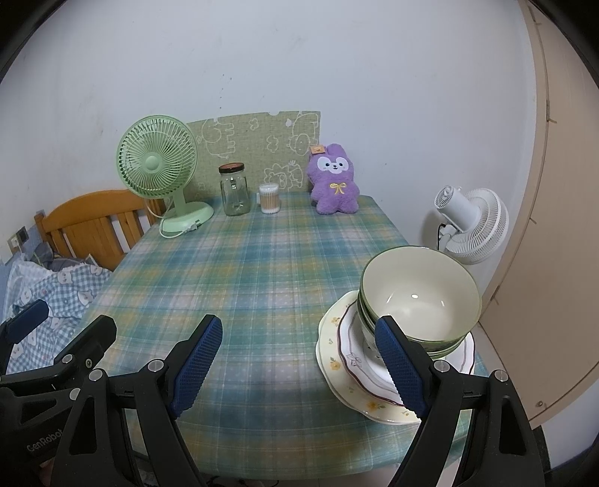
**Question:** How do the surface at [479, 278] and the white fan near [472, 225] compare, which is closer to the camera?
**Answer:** The white fan near [472, 225] is nearer the lens.

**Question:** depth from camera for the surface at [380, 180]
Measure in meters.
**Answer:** I'd estimate 0.722 m.

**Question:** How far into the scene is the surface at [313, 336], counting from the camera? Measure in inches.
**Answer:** 12.0 in, roughly.

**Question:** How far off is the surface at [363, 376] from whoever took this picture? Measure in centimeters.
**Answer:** The camera is 20.2 cm from the surface at [363, 376].

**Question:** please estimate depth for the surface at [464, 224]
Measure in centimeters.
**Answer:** 60.3 cm, roughly.

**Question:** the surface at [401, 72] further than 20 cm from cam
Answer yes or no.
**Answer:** yes

